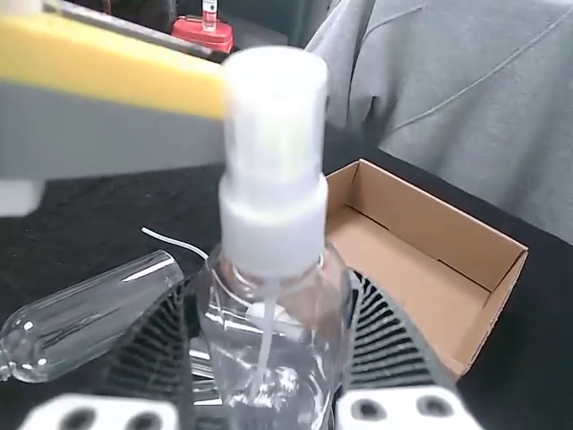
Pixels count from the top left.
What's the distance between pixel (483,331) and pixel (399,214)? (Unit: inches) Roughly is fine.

5 inches

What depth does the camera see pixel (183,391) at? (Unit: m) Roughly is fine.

0.09 meters

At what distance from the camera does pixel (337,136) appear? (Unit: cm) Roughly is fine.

53 centimeters

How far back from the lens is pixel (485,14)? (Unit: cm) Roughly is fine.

49 centimeters

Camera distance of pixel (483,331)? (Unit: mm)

248 millimeters

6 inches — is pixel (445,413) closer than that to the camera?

Yes

